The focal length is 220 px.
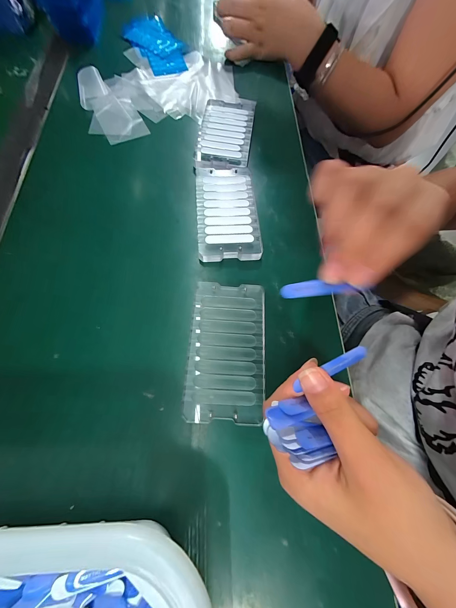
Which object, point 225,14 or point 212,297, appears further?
point 225,14

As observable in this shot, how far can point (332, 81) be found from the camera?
1.148ft

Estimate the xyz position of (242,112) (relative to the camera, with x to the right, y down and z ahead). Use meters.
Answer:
(0.019, -0.263, 0.308)

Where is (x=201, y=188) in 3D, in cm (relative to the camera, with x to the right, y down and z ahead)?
(-3.1, -13.5, 26.1)

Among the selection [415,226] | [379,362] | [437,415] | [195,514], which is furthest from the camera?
[379,362]

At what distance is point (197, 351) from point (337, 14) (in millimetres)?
574

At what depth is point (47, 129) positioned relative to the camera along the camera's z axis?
293 mm

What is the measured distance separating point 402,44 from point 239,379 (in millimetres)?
540

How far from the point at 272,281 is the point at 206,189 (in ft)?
0.43

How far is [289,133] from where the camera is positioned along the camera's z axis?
319 millimetres

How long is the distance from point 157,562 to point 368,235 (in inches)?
7.29

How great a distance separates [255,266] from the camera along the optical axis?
0.24 meters

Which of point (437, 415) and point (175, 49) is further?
point (175, 49)

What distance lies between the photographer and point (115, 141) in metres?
0.29

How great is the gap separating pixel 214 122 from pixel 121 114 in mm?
134

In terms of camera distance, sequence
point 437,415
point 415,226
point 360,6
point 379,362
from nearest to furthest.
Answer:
point 415,226 < point 437,415 < point 379,362 < point 360,6

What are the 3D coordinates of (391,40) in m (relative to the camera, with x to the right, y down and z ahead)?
(0.246, -0.396, 0.335)

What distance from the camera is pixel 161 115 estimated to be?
0.31 metres

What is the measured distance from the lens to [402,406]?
0.26m

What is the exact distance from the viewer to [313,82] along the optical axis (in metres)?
0.36

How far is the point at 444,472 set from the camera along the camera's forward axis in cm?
21.7

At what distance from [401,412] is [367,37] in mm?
537

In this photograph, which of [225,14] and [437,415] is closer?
[437,415]
